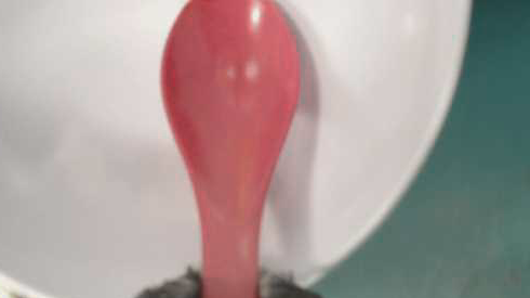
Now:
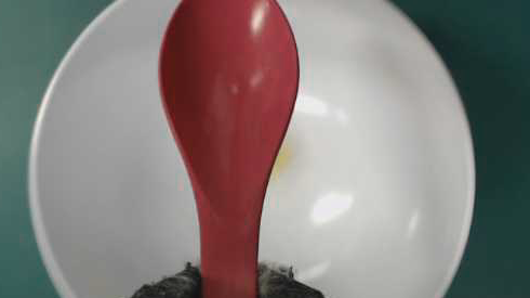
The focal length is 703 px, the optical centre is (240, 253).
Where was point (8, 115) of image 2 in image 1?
out of view
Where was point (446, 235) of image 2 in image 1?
[425, 101]
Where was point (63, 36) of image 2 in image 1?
out of view
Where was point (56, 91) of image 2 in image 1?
out of view
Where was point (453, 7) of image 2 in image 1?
out of view
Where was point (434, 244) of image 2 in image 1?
[406, 111]
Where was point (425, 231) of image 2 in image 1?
[397, 88]
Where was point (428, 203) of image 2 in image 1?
[408, 45]
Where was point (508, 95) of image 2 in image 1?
out of view
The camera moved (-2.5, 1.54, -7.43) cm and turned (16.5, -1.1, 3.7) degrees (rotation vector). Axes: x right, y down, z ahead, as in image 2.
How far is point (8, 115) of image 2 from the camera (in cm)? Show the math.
Same point in image 1: out of view, so can't triangulate
Depth ~ 31.9 cm
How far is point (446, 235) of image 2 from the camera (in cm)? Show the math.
Same point in image 1: (425, 101)
Lens distortion: small
Without the rotation = (425, 101) rotated by (-16.5, 1.1, -3.7) degrees = (432, 294)
Shift in y = 294 - 235 = 59 px
Pixels from centre = 294 - 253 = 41 px
Depth = (focal length * move down - pixels from centre * move ahead) / shift = (703 * 1.54 - 41 * (-7.43)) / 59 = (1082.62 - (-304.63)) / 59 = 1387.25 / 59 = 23.5 cm
